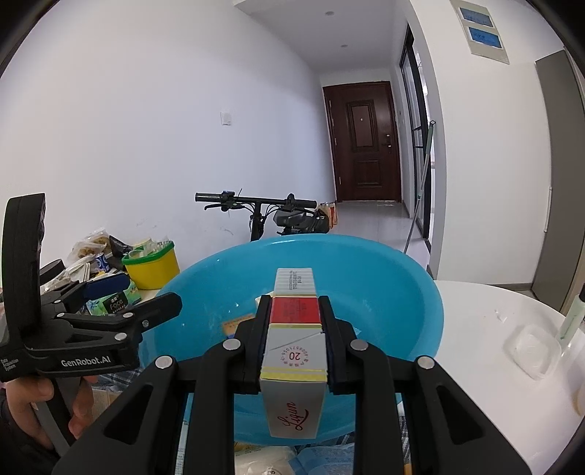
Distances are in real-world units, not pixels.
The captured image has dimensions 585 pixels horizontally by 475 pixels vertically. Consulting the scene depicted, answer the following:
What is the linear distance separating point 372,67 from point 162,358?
14.027 feet

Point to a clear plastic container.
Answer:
(532, 351)

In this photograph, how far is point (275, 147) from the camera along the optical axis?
5.864 ft

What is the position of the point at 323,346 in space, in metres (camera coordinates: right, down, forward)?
(0.012, 0.038, 0.077)

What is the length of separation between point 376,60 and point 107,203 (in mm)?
3864

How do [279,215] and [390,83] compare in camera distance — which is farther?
[390,83]

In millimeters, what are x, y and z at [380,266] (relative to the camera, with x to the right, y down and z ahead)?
(124, 31, 297)

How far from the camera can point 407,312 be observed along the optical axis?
0.22 metres

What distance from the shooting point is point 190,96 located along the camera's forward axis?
0.88m

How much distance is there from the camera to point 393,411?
0.146 ft

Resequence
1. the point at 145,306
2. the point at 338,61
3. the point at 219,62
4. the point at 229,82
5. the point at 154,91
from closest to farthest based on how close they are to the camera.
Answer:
the point at 145,306 < the point at 154,91 < the point at 219,62 < the point at 229,82 < the point at 338,61

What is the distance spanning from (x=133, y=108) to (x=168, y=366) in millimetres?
998

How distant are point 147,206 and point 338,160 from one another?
355.9 centimetres

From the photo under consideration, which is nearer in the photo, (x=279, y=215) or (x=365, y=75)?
(x=279, y=215)

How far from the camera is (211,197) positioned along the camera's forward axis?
2.608ft

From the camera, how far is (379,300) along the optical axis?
28.3 cm

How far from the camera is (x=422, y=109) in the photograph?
1.64 m

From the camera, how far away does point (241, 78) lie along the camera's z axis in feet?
4.05
